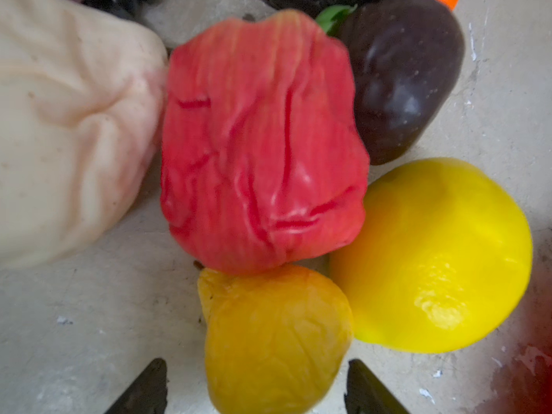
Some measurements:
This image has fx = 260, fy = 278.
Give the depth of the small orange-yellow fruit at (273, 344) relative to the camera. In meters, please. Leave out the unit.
0.071

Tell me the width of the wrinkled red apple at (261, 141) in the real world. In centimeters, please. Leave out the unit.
5.5

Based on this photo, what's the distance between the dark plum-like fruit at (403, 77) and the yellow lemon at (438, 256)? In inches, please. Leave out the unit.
2.3

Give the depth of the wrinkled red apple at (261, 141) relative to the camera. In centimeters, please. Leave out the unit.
5.9

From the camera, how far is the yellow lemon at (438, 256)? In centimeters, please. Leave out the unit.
8.8

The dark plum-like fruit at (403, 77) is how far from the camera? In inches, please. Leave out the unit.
3.6

